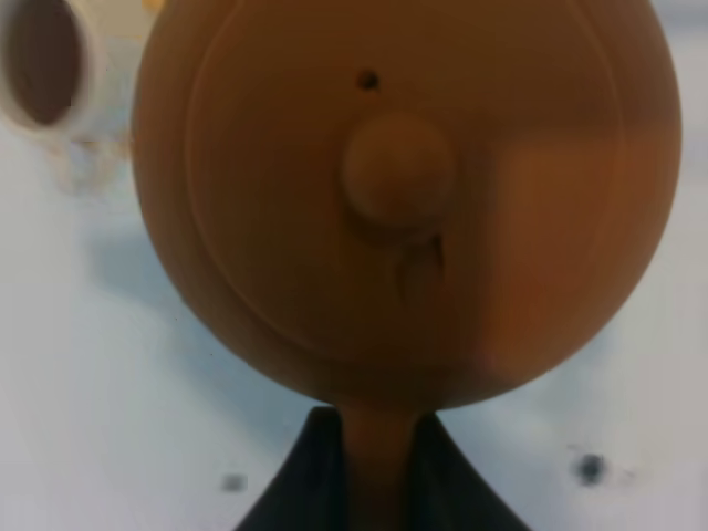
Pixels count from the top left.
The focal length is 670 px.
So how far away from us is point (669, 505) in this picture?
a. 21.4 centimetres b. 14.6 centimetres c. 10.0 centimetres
a. 21.4 centimetres
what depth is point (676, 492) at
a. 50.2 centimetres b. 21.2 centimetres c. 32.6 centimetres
b. 21.2 centimetres
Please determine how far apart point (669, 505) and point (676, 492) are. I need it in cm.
0.5 centimetres
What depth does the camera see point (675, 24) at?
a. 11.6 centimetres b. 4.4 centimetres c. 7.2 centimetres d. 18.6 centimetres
d. 18.6 centimetres
